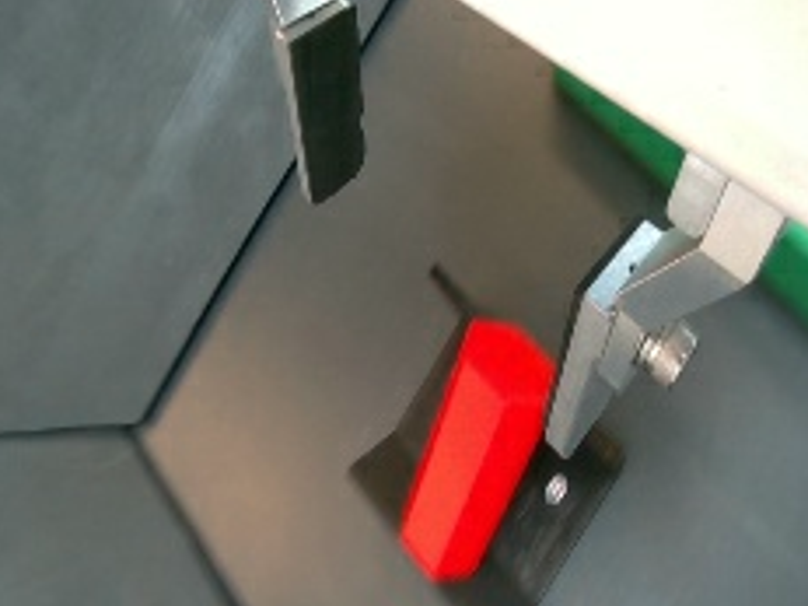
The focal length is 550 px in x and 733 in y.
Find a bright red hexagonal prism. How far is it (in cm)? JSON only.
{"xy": [473, 453], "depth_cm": 25.8}
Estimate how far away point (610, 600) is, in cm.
30.6
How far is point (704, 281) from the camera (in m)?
0.095
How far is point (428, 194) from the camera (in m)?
0.379
